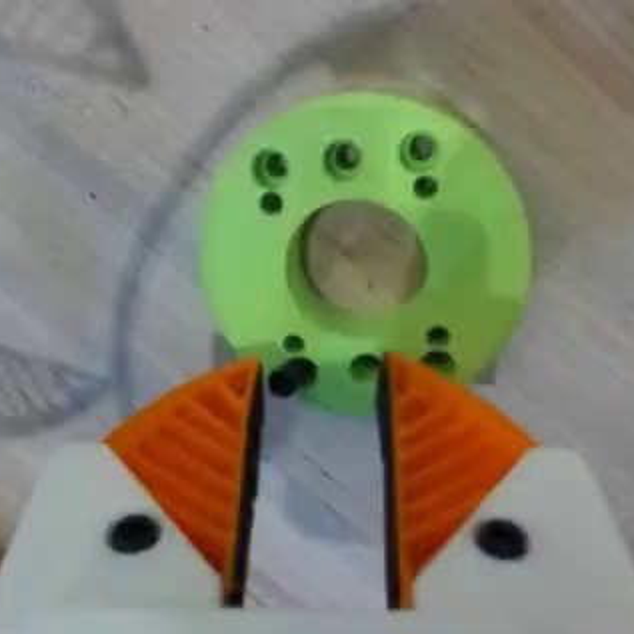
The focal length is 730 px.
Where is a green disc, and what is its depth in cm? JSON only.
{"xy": [361, 147], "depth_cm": 18.5}
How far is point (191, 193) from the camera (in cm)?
21.8
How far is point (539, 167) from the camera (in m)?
0.195
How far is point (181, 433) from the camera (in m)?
0.174
